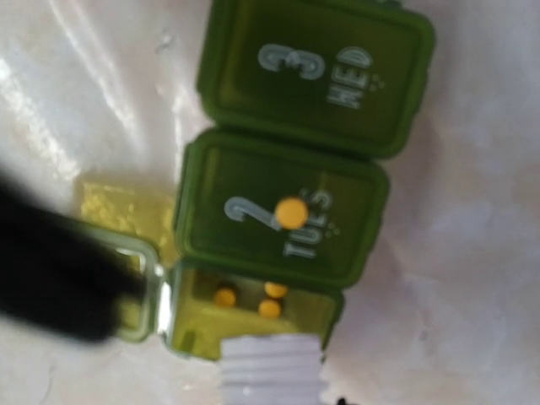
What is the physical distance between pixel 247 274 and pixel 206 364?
0.181ft

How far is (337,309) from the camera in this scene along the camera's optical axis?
0.094 metres

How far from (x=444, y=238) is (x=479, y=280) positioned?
0.019 metres

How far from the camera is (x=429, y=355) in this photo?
0.411ft

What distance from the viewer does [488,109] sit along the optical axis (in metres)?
0.101

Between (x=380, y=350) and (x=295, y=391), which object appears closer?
(x=295, y=391)

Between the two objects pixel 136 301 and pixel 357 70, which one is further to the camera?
pixel 136 301

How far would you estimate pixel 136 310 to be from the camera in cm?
9.9

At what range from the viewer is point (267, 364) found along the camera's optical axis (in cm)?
8.1

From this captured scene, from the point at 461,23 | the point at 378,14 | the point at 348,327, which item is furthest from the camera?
the point at 348,327

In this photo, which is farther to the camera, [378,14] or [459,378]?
[459,378]

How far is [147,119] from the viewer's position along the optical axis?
106 mm

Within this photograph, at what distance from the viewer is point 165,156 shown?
0.357 feet

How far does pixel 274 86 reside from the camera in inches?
3.06

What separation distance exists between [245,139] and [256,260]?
25 millimetres

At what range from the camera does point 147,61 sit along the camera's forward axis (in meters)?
0.101

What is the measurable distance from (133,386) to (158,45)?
107 mm

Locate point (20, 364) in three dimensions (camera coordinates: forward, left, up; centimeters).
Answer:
(13.5, 8.7, -5.7)

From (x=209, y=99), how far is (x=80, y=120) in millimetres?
47

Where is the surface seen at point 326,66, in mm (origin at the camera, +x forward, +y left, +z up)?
(76, -11, 25)

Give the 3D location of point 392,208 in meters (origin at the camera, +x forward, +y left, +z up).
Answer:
(0.111, -0.033, -0.002)

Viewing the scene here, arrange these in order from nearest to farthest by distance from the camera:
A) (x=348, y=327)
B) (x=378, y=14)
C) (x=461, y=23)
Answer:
(x=378, y=14), (x=461, y=23), (x=348, y=327)

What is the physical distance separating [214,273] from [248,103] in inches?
1.47
